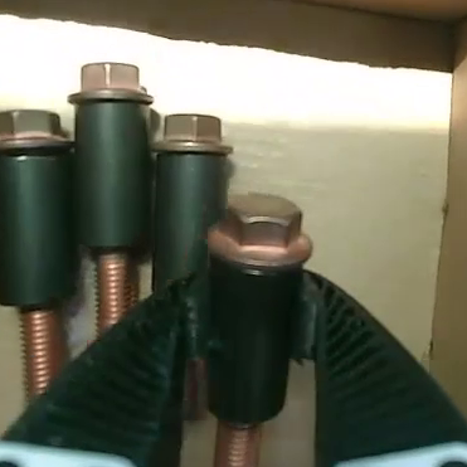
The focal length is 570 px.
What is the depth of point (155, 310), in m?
0.110
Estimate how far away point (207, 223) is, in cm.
14.2
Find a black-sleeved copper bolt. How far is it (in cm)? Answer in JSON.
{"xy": [261, 248], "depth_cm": 11.3}
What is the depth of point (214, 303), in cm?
11.6
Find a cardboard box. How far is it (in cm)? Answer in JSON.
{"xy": [398, 97], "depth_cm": 16.9}
